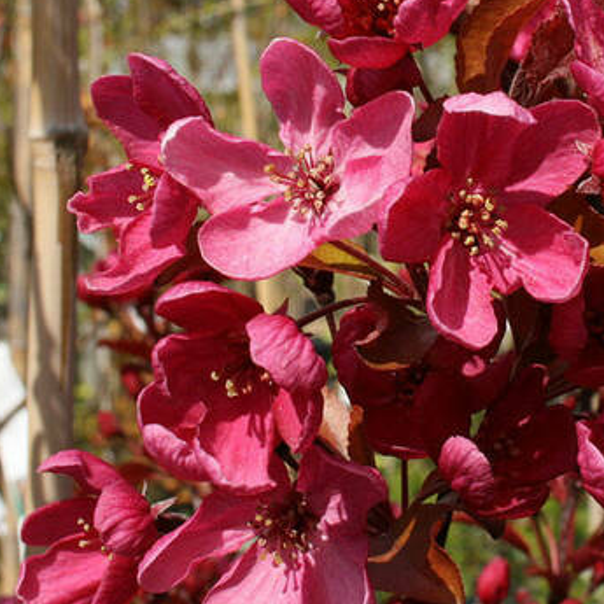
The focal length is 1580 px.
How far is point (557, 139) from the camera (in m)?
0.280
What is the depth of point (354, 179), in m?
0.283
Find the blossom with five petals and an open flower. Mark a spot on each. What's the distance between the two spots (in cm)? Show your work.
Blossom with five petals: at (296, 175), depth: about 29.2 cm
Open flower: at (492, 210), depth: about 28.7 cm
Difference in the image plane: about 3.7 cm
Depth difference = 29.2 - 28.7 = 0.5 cm
Straight-line distance = sqrt(difference in the image plane^2 + depth difference^2) = sqrt(3.7^2 + 0.5^2) = 3.7 cm
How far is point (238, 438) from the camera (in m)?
0.277
